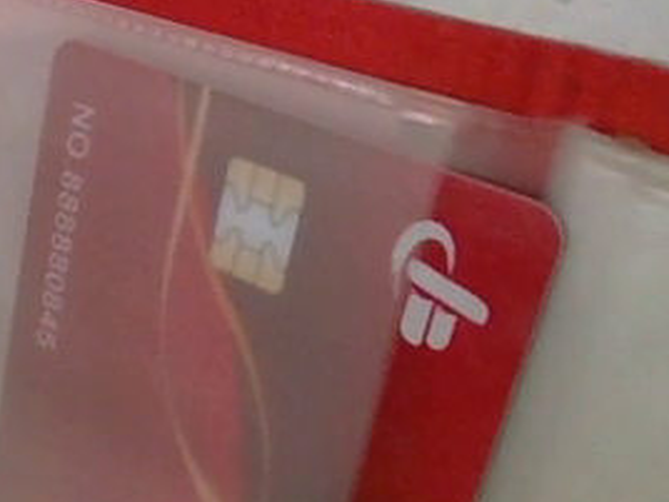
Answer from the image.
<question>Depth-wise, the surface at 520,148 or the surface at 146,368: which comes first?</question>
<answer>the surface at 520,148</answer>
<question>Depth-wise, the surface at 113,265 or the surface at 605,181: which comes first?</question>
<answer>the surface at 605,181</answer>
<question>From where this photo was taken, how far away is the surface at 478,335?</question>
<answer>roughly 0.086 m</answer>
